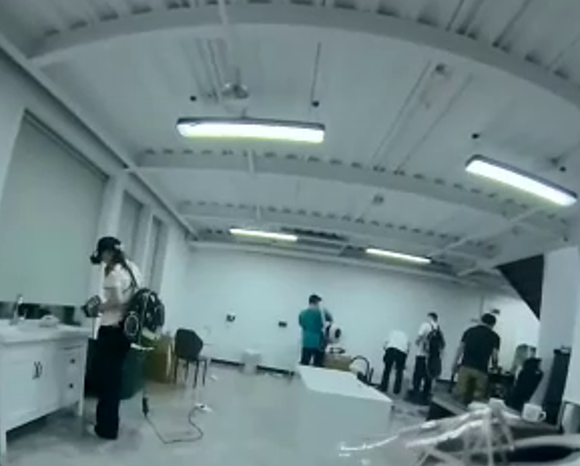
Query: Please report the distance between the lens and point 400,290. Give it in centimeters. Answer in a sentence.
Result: The camera is separated from point 400,290 by 514.9 cm.
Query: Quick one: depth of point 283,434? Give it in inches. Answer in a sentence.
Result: Point 283,434 is at a depth of 95.4 in.
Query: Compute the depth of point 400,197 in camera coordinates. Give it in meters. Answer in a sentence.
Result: Point 400,197 is at a depth of 3.964 m.
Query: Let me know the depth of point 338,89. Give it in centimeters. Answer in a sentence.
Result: From where the picture was taken, point 338,89 is about 237.5 cm away.
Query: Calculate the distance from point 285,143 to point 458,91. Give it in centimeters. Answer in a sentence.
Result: The distance of point 285,143 from point 458,91 is about 158.8 cm.
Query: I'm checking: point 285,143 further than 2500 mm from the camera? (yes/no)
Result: Yes.
